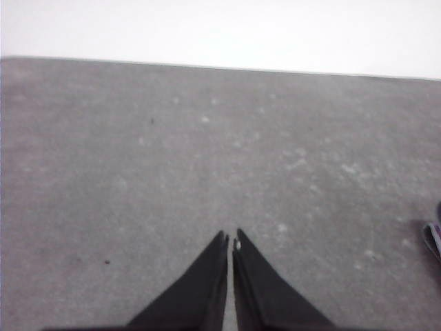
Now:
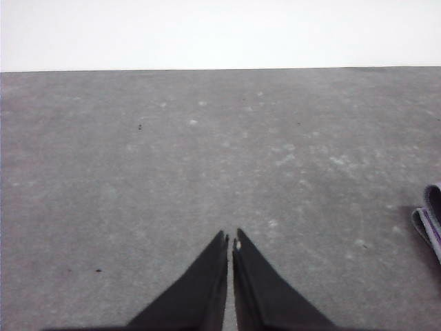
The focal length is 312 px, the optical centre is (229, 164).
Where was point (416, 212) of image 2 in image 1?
[427, 227]
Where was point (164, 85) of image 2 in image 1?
[177, 80]
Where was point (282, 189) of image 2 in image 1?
[292, 194]
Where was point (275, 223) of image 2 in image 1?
[285, 228]
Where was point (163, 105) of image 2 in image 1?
[176, 100]
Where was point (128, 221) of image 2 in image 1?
[138, 215]
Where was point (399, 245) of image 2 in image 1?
[408, 259]
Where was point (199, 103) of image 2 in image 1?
[212, 101]
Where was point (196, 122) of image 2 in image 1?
[208, 120]
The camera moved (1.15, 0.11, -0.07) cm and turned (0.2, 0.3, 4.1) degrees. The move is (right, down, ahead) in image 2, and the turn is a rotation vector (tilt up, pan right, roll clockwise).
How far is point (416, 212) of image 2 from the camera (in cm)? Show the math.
Match in image 1: (427, 227)
Lens distortion: small
With the camera's turn undone = (427, 227) rotated by (-0.2, -0.3, -4.1) degrees = (429, 214)
Shift in x = 429 - 416 = 13 px
Pixels from centre = 429 - 229 = 200 px
Depth = (focal length * move right - pixels from centre * move ahead) / shift = (312 * 1.15 - 200 * (-0.07)) / 13 = (358.8 - (-14)) / 13 = 372.8 / 13 = 28.7 cm
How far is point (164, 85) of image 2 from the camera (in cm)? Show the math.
Match in image 1: (177, 80)
Lens distortion: small
With the camera's turn undone = (177, 80) rotated by (-0.2, -0.3, -4.1) degrees = (170, 85)
Shift in x = 170 - 164 = 6 px, too small to triangulate
Estimated depth ~ 61.3 cm
